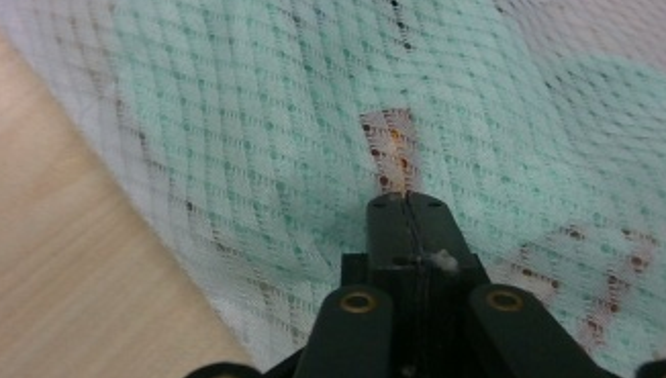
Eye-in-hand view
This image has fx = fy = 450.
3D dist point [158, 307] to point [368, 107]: 8.3 centimeters.
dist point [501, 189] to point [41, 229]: 12.8 centimeters.
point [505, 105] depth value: 13.9 centimeters.
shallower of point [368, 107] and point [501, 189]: Point [501, 189].
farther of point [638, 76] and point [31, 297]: Point [638, 76].
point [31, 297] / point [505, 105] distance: 14.5 centimeters.
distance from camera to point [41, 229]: 12.8 centimeters.
